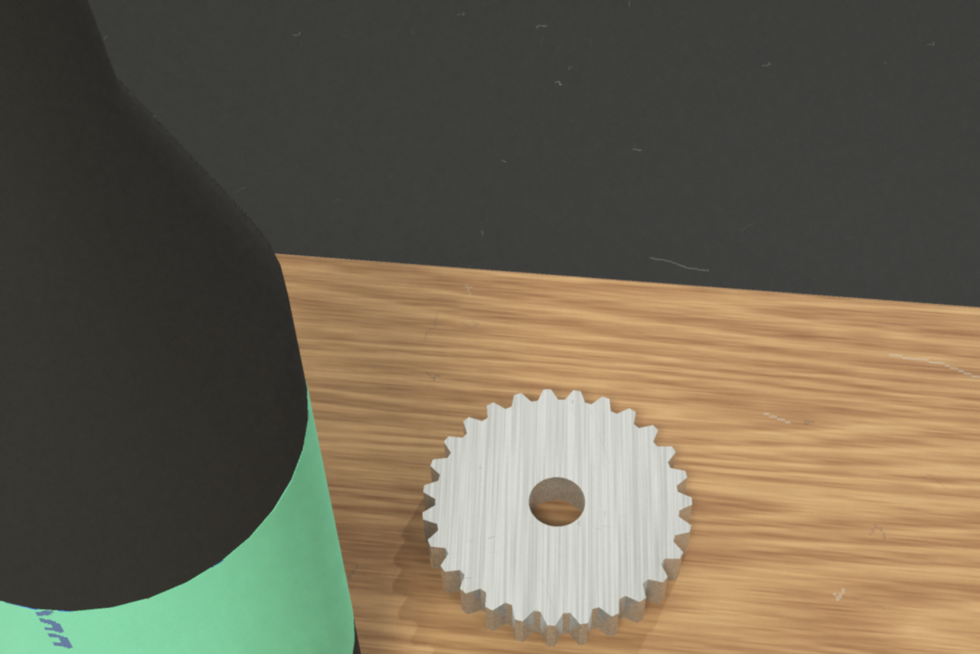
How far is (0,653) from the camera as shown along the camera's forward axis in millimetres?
238

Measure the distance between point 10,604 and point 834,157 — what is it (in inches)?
42.66

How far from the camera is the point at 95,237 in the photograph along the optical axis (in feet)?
0.584

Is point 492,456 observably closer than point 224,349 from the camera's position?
No

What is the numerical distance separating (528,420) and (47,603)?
158 mm

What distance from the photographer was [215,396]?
0.198m

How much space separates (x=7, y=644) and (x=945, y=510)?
208mm

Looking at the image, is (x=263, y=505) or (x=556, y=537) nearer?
(x=263, y=505)

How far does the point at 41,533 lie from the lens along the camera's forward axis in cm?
19.6

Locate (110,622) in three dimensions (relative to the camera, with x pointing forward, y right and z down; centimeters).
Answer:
(21.7, -5.2, 4.0)

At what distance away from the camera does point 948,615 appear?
33.6 centimetres

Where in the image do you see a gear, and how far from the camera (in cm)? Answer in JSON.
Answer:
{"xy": [539, 557], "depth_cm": 33.4}

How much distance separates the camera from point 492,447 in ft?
1.150

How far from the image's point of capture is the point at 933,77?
1281mm

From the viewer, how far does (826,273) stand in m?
1.167

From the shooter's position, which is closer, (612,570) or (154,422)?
(154,422)

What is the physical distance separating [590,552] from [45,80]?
0.651 feet

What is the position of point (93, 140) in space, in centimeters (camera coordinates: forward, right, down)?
(17.3, -4.3, -2.0)
